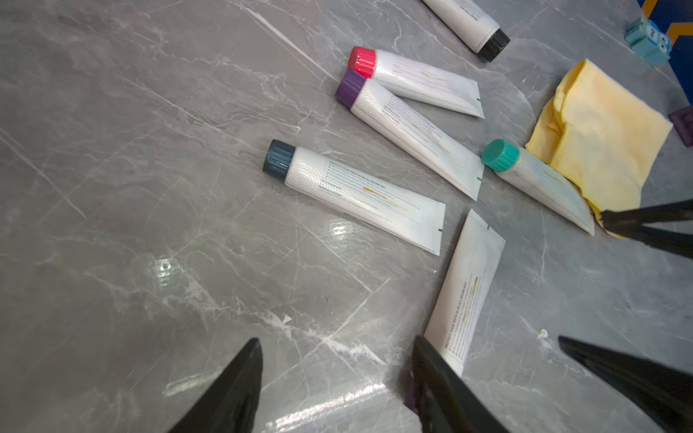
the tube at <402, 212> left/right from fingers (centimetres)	right 5.4
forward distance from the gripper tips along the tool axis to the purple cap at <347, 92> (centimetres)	17.4
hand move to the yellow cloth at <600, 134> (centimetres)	right 33.5 / up 3.2 / forward 25.6
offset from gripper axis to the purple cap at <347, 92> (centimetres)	right 0.7 / up 8.0
